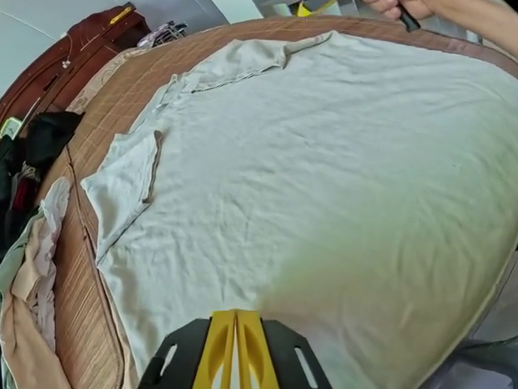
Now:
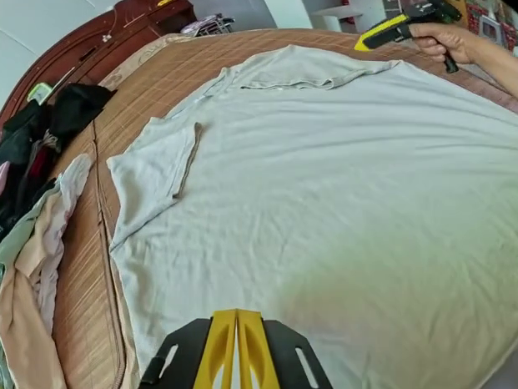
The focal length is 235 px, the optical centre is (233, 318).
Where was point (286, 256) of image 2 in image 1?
[250, 232]
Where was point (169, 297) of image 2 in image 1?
[153, 292]
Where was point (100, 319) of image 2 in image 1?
[96, 326]
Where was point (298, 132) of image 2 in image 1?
[250, 117]
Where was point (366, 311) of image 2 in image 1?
[330, 266]
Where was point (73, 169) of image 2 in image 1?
[54, 194]
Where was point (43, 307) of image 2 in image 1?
[44, 328]
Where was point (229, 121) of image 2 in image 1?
[186, 122]
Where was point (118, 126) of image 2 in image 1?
[90, 146]
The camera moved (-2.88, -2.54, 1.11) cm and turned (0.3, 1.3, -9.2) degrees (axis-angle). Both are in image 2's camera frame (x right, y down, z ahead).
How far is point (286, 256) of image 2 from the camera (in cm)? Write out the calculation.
Same point in image 1: (250, 232)
Lens distortion: small
With the camera's turn undone = (250, 232) rotated by (-0.3, -1.3, 9.2) degrees = (258, 237)
Parallax in x = 258 - 286 = -28 px
Pixels from centre = 258 - 233 = 25 px
Depth = (focal length × move right - pixels from centre × move ahead) / parallax = (235 × (-2.88) - 25 × 1.11) / (-28) = (-676.8 - 27.75) / (-28) = -704.55 / (-28) = 25.2 cm
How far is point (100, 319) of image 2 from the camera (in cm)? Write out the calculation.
Same point in image 1: (96, 326)
Lens distortion: too large to triangulate
Depth ≈ 38.4 cm
